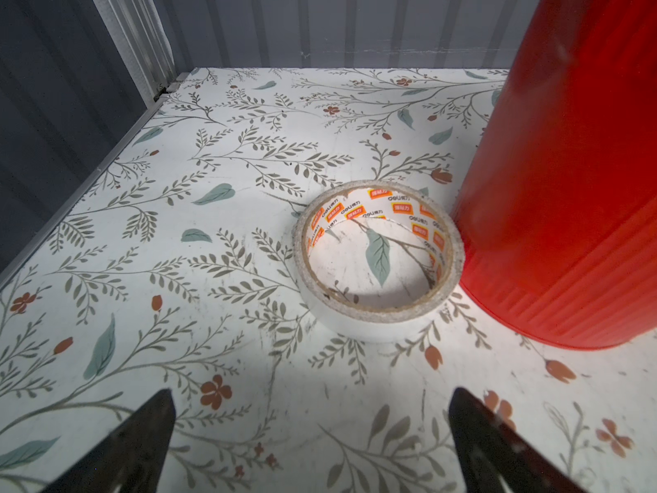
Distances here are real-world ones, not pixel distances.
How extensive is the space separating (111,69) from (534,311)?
1.542 ft

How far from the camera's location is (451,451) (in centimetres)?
12.0

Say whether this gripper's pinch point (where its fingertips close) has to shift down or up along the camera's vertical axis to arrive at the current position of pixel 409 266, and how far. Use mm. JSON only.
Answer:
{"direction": "up", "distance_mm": 40}

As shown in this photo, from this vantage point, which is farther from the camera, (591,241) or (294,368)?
(294,368)

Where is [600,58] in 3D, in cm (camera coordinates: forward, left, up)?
(7.9, -7.3, 4.7)

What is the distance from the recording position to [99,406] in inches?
5.00

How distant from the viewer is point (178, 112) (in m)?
0.283

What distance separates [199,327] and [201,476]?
0.064 metres

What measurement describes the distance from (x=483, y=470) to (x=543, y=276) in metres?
0.076

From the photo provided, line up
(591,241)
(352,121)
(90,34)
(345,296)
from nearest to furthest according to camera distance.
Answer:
(591,241), (345,296), (352,121), (90,34)

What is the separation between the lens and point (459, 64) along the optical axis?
0.358 m

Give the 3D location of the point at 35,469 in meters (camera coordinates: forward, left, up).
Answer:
(0.113, 0.128, -0.091)

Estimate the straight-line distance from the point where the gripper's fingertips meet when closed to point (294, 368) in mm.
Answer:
46

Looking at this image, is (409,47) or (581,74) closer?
(581,74)

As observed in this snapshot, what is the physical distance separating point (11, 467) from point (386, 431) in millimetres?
166

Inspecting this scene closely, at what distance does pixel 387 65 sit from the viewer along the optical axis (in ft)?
1.201

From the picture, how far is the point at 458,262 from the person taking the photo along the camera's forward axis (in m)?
0.144

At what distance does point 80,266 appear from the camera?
0.569 ft

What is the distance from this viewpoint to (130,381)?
0.134 metres

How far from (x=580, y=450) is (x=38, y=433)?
0.782 ft

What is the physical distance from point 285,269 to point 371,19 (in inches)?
12.47

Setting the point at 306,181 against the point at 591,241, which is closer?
the point at 591,241

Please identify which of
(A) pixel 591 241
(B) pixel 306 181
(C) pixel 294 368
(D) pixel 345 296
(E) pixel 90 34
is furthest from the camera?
(E) pixel 90 34

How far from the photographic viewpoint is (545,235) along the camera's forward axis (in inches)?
4.40

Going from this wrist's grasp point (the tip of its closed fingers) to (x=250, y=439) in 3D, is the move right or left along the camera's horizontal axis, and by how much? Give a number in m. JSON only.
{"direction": "left", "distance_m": 0.028}

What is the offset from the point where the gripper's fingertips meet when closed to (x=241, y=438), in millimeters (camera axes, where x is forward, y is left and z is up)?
(27, 32, -29)

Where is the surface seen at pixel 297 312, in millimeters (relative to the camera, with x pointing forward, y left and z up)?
(155, 18, -35)
